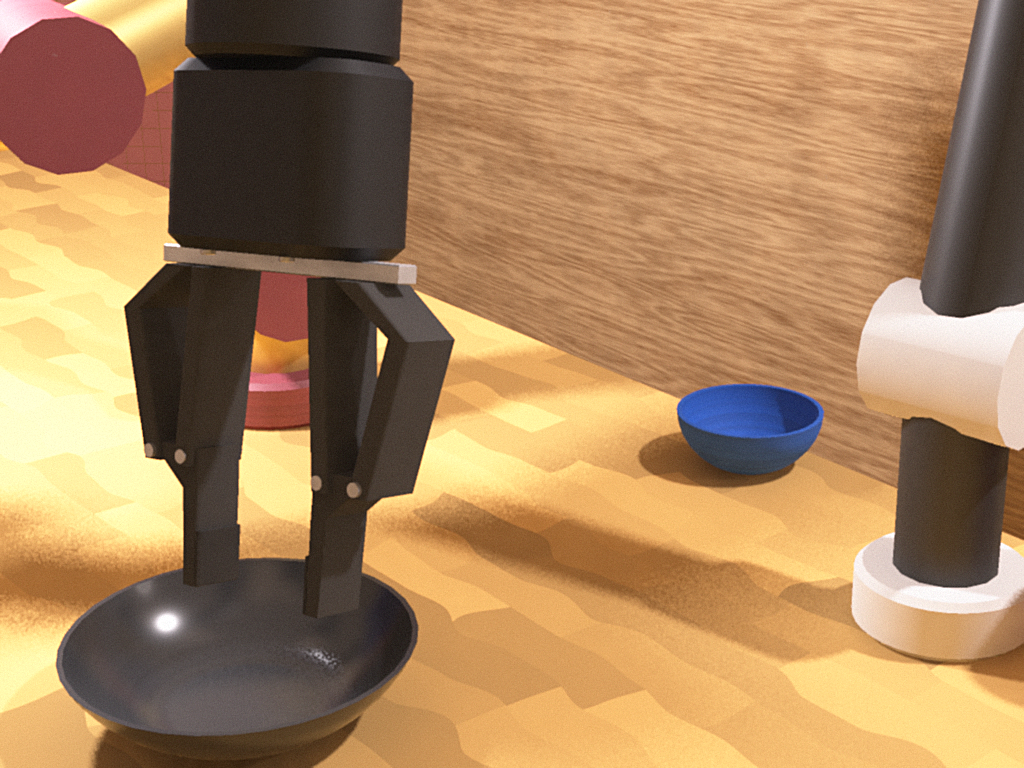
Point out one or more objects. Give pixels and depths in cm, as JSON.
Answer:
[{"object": "bowl", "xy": [233, 661], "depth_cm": 90.8}]

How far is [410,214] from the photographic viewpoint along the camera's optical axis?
2.17 m

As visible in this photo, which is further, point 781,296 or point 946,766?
point 781,296

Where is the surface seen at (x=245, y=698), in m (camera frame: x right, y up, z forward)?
(-0.136, -0.160, 0.874)

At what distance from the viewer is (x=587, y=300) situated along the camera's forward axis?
75.62 inches

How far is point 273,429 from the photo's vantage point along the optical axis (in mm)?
1222

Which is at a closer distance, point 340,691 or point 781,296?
point 340,691

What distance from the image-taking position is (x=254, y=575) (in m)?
0.94

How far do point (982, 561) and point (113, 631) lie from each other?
17.94 inches

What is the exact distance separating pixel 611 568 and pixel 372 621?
0.562ft

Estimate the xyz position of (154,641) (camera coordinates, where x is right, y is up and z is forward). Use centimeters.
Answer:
(-18.8, -13.6, 90.4)

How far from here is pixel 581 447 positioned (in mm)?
1182

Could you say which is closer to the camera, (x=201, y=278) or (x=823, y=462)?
(x=201, y=278)

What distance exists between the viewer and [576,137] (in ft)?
6.13

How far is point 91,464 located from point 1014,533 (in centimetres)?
80.5

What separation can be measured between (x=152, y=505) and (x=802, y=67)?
0.78 metres

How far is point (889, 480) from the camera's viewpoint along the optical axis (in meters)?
1.61

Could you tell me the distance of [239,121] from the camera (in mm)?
524
